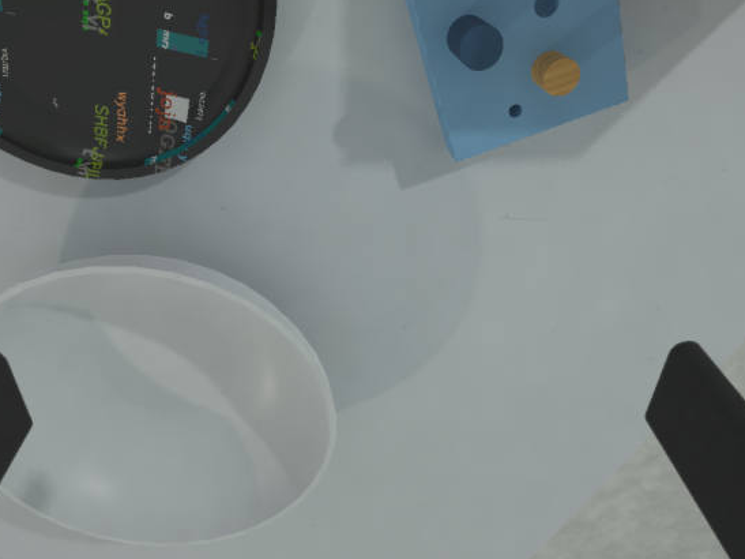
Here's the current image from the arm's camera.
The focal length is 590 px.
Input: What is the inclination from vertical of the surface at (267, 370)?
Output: around 60 deg
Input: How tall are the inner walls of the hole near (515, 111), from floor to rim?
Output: around 1.0 centimetres
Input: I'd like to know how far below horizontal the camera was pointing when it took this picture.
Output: around 58 deg
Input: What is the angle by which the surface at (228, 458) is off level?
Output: around 40 deg
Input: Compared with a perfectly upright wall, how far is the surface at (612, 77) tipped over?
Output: around 90 deg
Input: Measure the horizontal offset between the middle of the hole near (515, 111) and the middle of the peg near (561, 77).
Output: around 1.9 centimetres
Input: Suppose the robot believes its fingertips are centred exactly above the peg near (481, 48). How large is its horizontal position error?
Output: around 5.7 centimetres
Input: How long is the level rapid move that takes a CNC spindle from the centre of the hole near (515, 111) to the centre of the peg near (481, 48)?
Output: around 3.6 centimetres
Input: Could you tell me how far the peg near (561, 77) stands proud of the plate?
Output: around 1.4 centimetres
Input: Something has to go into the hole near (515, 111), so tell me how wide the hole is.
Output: around 0.5 centimetres
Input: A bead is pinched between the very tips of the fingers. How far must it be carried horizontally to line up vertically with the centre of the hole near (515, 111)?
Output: around 7.9 centimetres
